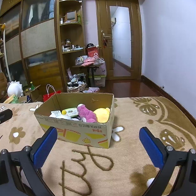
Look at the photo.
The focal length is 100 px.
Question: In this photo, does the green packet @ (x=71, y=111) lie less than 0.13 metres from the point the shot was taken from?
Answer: no

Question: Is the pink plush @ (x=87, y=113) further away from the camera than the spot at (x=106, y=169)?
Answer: yes

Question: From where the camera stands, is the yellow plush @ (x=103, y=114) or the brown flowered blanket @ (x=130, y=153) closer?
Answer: Going with the brown flowered blanket.

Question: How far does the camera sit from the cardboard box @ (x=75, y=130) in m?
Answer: It's 0.248 metres away.

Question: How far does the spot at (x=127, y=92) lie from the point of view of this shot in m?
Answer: Estimated at 1.580 metres.

